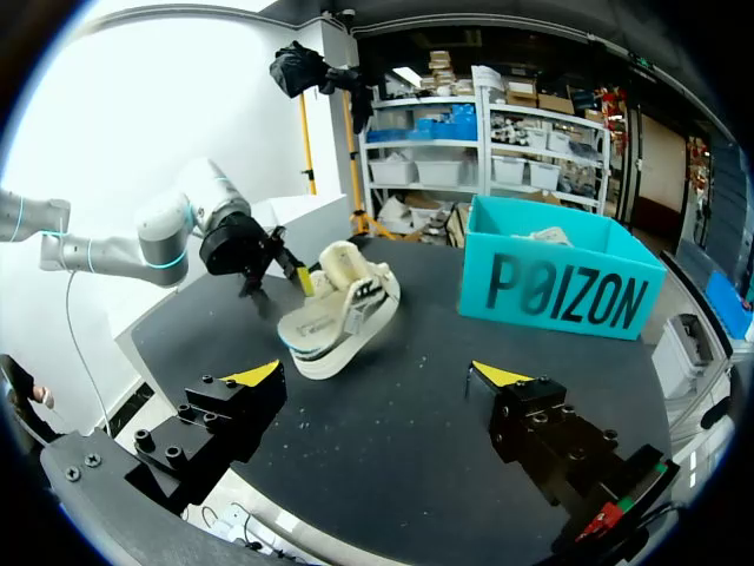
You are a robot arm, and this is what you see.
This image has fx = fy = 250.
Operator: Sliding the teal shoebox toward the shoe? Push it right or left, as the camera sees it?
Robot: Left.
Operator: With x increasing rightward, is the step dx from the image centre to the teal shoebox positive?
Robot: Yes.
